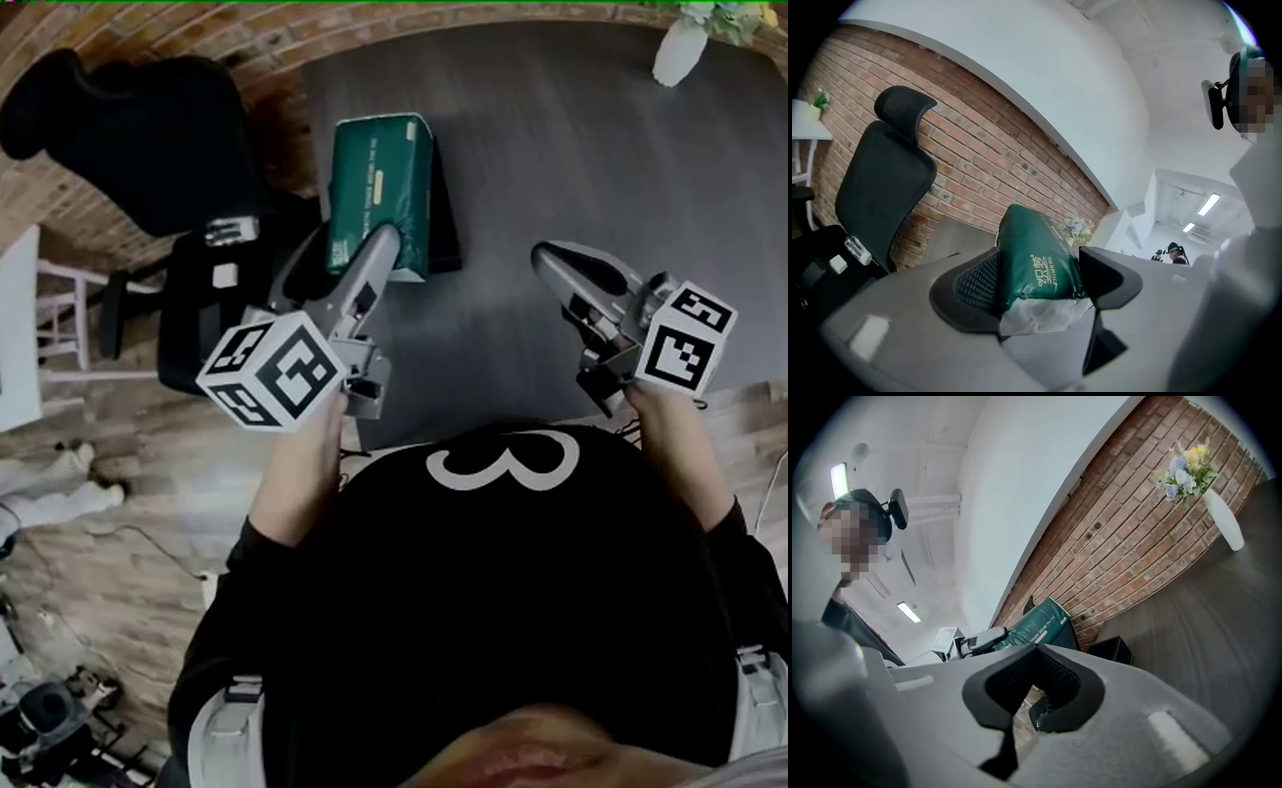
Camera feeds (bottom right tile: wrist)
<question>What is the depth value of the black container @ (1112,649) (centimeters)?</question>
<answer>29.6 cm</answer>
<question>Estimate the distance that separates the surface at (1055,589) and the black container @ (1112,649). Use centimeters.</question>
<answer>56.8 cm</answer>
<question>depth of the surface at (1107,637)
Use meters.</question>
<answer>0.475 m</answer>
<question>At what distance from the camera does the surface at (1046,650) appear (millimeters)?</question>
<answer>94 mm</answer>
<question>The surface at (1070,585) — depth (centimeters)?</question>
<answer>72.6 cm</answer>
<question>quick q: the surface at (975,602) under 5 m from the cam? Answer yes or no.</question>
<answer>yes</answer>
